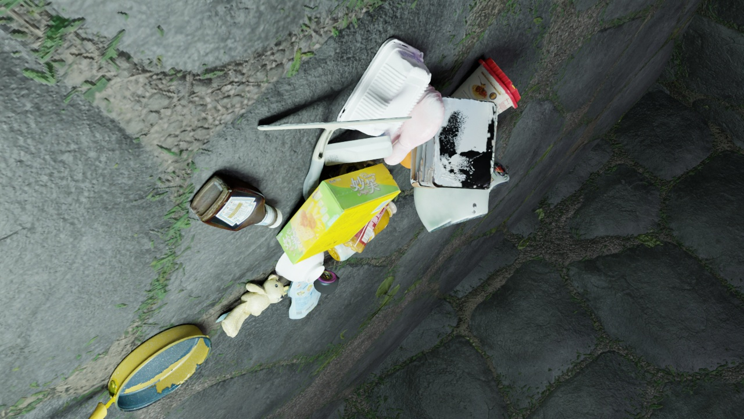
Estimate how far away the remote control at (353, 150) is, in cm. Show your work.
Edges: (323, 156), (391, 146)
Actual span across the view ~ 12.3 cm
Span in pixels = sqrt((391 - 323)**2 + (156 - 146)**2) = 69 px
Focal length ~ 530 px
Distance from the camera = focal length * actual span / span in pixels = 530 * 12.3 / 69 = 94.5 cm
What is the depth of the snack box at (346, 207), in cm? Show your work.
Edges: (287, 255), (384, 165)
Actual span across the view ~ 25.2 cm
Span in pixels = sqrt((384 - 287)**2 + (255 - 165)**2) = 132 px
Distance from the camera = focal length * actual span / span in pixels = 530 * 25.2 / 132 = 101.2 cm
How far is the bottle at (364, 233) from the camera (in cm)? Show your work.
Edges: (332, 258), (397, 208)
Actual span across the view ~ 18.9 cm
Span in pixels = sqrt((397 - 332)**2 + (258 - 208)**2) = 82 px
Distance from the camera = focal length * actual span / span in pixels = 530 * 18.9 / 82 = 122.2 cm
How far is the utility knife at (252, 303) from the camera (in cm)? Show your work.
Edges: (216, 321), (278, 277)
Actual span across the view ~ 16.7 cm
Span in pixels = sqrt((278 - 216)**2 + (321 - 277)**2) = 76 px
Distance from the camera = focal length * actual span / span in pixels = 530 * 16.7 / 76 = 116.5 cm
